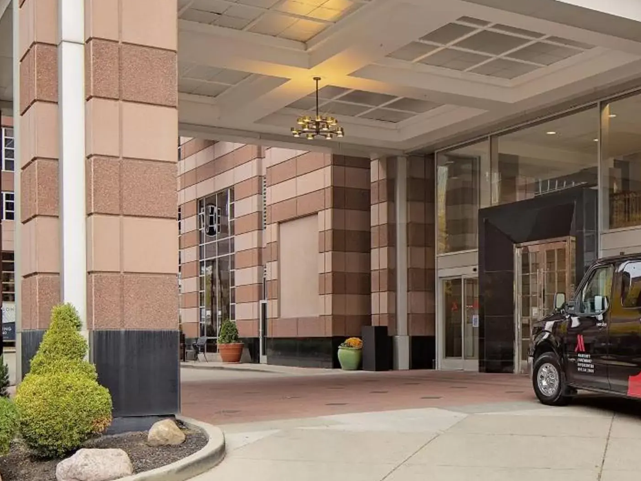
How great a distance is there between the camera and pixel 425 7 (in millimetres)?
16843

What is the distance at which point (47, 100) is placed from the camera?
1219cm

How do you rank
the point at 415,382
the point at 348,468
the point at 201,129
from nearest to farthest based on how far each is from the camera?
the point at 348,468, the point at 415,382, the point at 201,129

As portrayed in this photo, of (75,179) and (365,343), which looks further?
(365,343)

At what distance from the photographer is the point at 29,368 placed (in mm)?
11813

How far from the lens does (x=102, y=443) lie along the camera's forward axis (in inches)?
423

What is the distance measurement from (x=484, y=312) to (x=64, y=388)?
15.9 meters

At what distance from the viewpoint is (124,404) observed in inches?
461

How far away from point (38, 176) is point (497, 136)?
15106 mm

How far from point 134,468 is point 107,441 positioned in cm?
143

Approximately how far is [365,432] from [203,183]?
30112 millimetres

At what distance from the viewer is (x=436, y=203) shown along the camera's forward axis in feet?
92.3

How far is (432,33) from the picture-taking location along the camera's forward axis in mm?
18899

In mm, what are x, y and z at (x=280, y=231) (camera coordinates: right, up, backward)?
(-1253, 291, -34259)

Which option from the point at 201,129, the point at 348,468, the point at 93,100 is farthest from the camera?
the point at 201,129

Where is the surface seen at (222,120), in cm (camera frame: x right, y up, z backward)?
(-231, 288, -2543)

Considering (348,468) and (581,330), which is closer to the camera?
(348,468)

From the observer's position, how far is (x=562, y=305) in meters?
13.7

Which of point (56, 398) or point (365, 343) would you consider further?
point (365, 343)

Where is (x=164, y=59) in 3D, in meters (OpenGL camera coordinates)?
(-1.75, 2.06, -12.18)

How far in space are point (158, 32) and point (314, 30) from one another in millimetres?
7571

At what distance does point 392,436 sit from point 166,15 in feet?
17.6

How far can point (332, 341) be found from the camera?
30.1 meters
